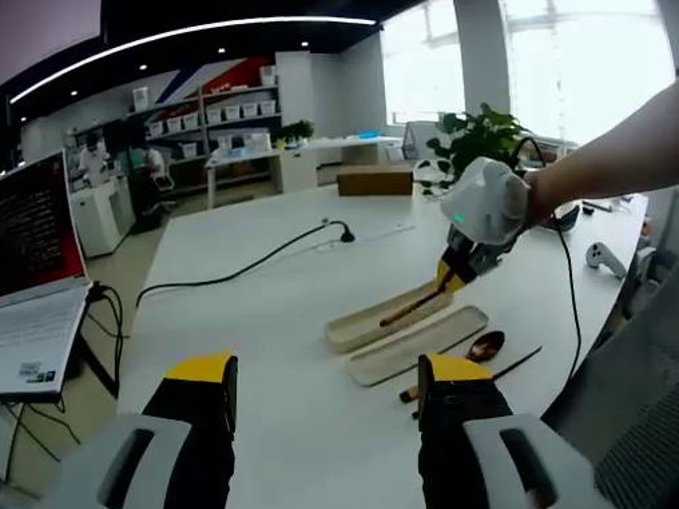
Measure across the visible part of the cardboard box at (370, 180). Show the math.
Physical size ≈ 29.9 cm
Endpoints: (337, 181), (412, 179)
Apparent size = √((412 − 337)² + (181 − 179)²) = 75 px
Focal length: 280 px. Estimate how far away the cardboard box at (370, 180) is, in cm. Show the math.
Distance from the camera = focal length × physical size ÷ apparent size = 280 × 29.9 ÷ 75 = 111.6 cm
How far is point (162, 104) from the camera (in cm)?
463.4
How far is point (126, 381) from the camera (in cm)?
29.9
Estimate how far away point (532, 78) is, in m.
2.07
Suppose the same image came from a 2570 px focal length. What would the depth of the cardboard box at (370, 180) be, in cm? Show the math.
Distance from the camera = focal length × physical size ÷ apparent size = 2570 × 29.9 ÷ 75 = 1024.6 cm
